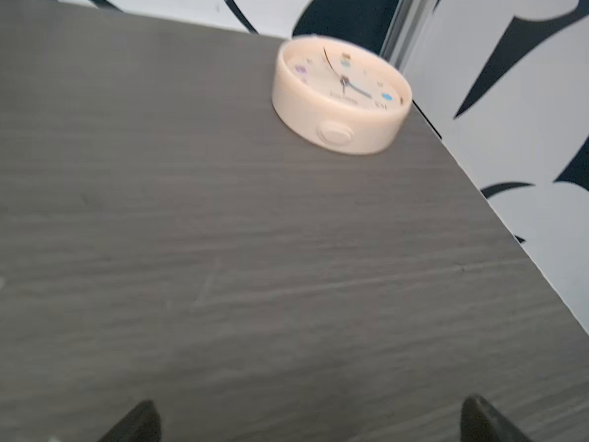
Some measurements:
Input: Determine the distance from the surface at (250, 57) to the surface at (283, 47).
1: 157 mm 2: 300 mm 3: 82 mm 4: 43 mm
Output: 3
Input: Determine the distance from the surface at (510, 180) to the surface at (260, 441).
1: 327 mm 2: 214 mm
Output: 1
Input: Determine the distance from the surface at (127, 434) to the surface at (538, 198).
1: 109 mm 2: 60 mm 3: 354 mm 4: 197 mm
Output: 3
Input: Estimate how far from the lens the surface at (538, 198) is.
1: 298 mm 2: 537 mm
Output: 1
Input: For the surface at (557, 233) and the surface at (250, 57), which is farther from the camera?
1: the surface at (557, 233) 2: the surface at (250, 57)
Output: 2
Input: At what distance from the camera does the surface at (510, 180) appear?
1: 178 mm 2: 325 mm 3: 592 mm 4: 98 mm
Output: 2
